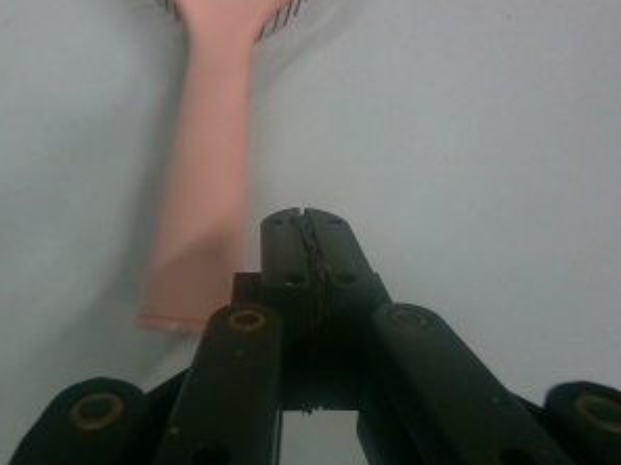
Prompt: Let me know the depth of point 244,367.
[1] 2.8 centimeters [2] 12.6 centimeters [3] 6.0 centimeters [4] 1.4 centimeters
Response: 3

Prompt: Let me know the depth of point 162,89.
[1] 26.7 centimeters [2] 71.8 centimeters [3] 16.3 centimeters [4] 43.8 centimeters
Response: 3

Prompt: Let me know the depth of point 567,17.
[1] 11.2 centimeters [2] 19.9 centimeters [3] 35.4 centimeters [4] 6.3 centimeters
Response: 2

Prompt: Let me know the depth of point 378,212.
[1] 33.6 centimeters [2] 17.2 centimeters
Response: 2

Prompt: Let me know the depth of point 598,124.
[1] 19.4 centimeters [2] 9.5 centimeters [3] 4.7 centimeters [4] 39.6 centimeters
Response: 1

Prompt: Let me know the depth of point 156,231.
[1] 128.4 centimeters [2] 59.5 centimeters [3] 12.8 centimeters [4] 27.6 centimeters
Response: 3

